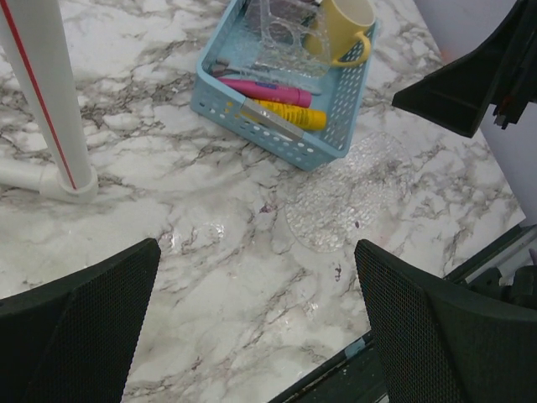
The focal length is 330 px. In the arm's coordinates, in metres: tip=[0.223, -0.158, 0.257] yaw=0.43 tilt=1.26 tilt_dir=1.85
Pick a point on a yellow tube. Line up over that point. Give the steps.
Yellow tube: pixel (308, 119)
Spot straight below the gripper: (168, 294)
Error right in the picture ≈ 0.165 m
Error up in the picture ≈ 0.247 m
Picture right, in the arm's axes = (cos(yaw), sin(yaw)) = (cos(0.43), sin(0.43)) = (0.909, 0.417)
Picture up, in the arm's axes = (-sin(yaw), cos(yaw)) = (-0.417, 0.909)
Move = error right × picture right + error up × picture up = 0.165 × (0.909, 0.417) + 0.247 × (-0.417, 0.909) = (0.047, 0.293) m
New position = tip + move = (0.223, -0.158) + (0.047, 0.293) = (0.270, 0.135) m
Length of the move = √(0.047² + 0.293²) = 0.297 m
Lined up before the move (within 0.02 m)? 0.297 ≥ 0.02, so no
